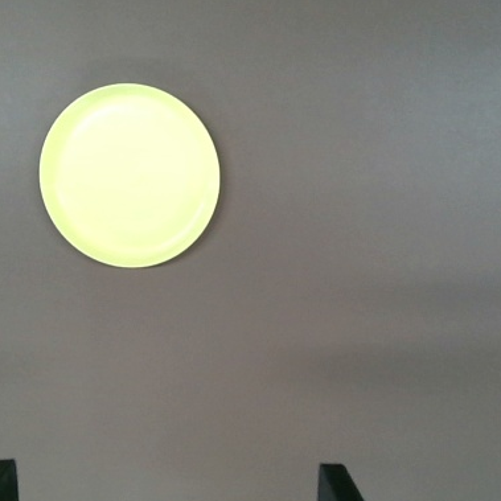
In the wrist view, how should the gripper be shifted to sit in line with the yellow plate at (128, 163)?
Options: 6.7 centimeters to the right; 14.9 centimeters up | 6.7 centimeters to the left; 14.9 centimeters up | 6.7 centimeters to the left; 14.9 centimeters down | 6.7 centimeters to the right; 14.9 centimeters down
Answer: 6.7 centimeters to the left; 14.9 centimeters up
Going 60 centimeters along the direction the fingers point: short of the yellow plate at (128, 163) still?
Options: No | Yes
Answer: No
